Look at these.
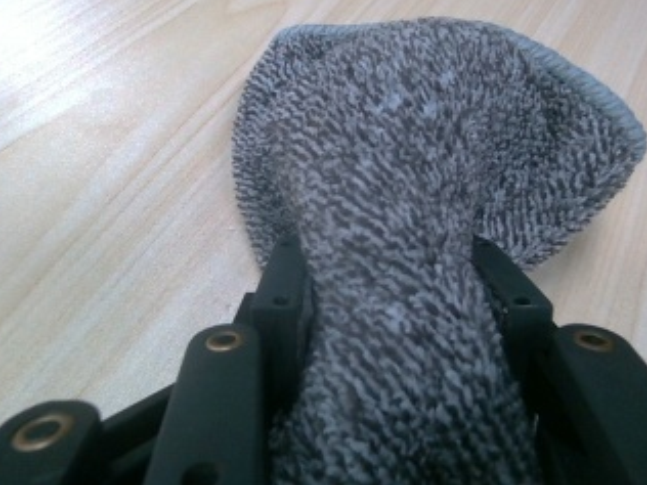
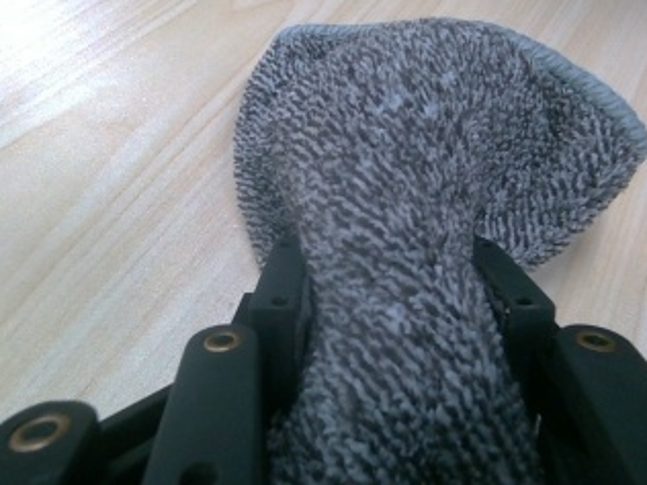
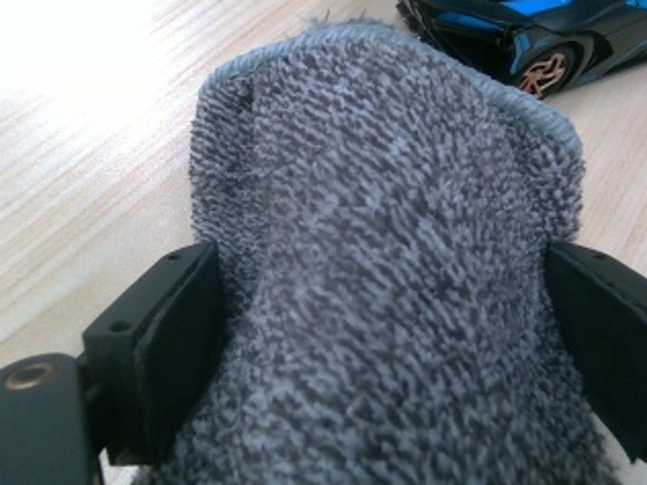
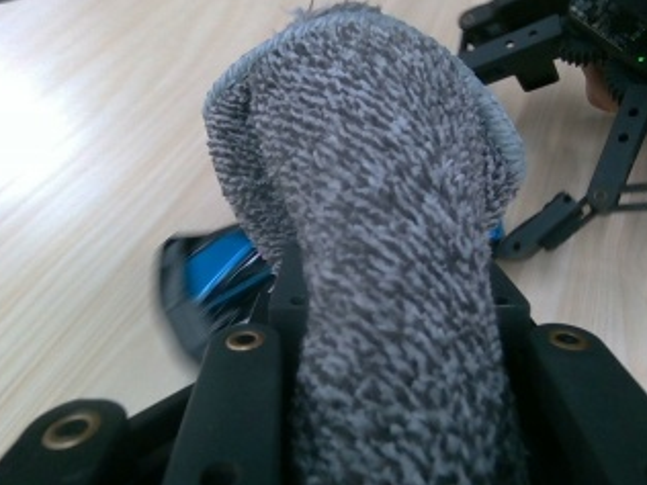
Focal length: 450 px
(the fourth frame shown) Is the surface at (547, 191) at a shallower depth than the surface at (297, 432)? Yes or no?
No
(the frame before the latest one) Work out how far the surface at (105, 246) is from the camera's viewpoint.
~12.0 centimetres
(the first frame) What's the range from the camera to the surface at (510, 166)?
~10.8 centimetres
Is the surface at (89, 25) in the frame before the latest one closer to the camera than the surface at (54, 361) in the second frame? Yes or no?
No
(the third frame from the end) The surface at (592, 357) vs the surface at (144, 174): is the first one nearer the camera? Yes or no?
Yes
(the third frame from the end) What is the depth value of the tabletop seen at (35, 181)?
~13.0 centimetres
